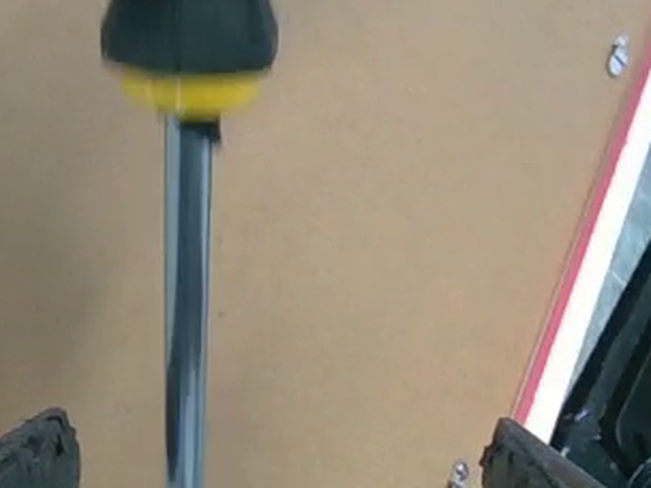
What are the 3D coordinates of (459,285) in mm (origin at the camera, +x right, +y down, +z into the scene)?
(47, 15, 325)

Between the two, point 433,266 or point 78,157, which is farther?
point 433,266

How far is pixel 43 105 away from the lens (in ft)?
0.804

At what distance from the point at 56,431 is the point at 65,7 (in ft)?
0.508

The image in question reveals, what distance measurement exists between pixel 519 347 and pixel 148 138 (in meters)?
0.158

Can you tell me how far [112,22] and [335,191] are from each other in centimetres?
19.7

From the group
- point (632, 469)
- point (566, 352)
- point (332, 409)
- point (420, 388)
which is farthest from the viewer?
point (632, 469)

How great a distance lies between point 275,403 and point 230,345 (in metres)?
0.022

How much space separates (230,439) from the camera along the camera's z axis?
25.9cm

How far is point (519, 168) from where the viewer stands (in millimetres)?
358

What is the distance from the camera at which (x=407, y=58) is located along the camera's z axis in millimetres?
333

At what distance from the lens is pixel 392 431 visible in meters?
0.294

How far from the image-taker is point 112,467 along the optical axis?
23.6 cm

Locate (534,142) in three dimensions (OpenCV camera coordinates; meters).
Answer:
(0.081, -0.039, 0.366)

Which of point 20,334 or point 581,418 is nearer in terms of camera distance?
point 20,334

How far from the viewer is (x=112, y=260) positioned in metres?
0.248

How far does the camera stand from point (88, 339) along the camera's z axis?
0.786 ft

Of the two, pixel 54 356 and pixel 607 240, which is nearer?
pixel 54 356

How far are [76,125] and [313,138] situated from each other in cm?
8.0

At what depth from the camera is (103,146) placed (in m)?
0.253

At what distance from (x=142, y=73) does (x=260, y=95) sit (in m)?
0.186

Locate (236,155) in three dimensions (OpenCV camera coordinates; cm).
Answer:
(-2.6, -2.6, 27.9)

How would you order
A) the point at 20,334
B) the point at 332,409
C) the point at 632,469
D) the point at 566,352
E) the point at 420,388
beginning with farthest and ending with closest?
1. the point at 632,469
2. the point at 566,352
3. the point at 420,388
4. the point at 332,409
5. the point at 20,334
